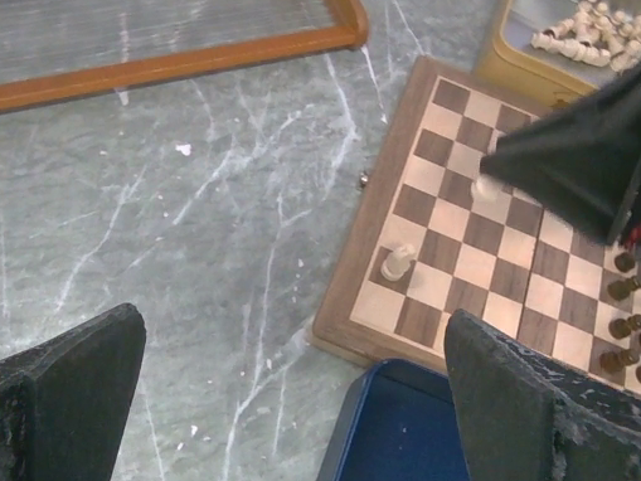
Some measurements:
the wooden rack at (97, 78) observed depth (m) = 0.44
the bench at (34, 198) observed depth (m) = 0.41
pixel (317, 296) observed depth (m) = 0.42
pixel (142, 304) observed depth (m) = 0.39
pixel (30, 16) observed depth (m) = 0.47
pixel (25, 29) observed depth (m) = 0.47
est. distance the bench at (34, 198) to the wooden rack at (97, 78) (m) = 0.11
